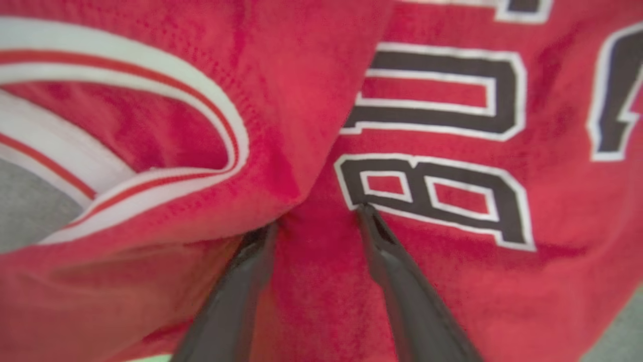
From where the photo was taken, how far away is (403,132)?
8.2 cm

